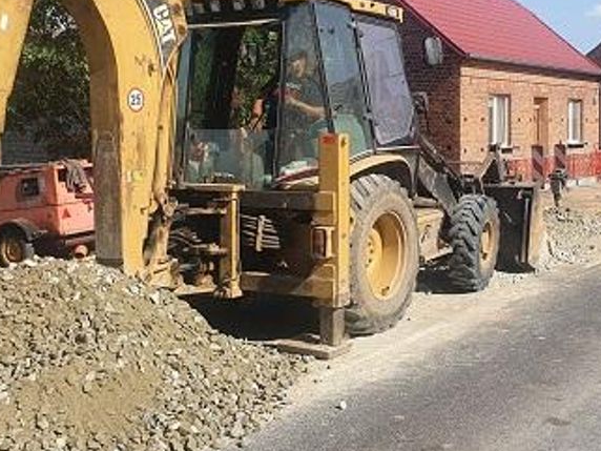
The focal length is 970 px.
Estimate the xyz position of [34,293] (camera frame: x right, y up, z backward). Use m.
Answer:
(-1.66, -0.42, -6.29)

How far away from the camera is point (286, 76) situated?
776cm

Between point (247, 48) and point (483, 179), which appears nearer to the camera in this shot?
point (247, 48)

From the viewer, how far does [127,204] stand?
6977 mm

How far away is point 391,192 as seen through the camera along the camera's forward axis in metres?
8.16

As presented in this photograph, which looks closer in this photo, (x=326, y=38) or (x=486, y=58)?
(x=326, y=38)

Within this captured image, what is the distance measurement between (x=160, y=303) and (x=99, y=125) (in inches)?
52.5

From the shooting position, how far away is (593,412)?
6036 mm

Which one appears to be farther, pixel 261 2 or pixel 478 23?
pixel 478 23

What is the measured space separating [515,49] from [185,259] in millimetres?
19360

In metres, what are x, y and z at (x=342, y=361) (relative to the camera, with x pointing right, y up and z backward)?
(0.32, -1.02, -7.36)

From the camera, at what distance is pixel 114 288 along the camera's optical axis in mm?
6490

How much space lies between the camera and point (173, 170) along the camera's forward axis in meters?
8.01

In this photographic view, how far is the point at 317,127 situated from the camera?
26.0 ft

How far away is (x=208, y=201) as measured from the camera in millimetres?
7632

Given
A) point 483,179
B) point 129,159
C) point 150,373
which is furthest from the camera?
point 483,179

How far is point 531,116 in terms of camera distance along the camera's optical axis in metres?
25.7

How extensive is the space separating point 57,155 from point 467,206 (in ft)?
21.3

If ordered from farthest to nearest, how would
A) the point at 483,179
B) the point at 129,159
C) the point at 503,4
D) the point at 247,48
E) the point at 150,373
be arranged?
the point at 503,4
the point at 483,179
the point at 247,48
the point at 129,159
the point at 150,373

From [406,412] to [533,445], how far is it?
911 millimetres

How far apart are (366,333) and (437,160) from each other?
271 centimetres

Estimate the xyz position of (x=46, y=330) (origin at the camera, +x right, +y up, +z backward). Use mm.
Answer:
(-1516, -627, -6018)

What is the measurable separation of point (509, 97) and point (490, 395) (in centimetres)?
1897
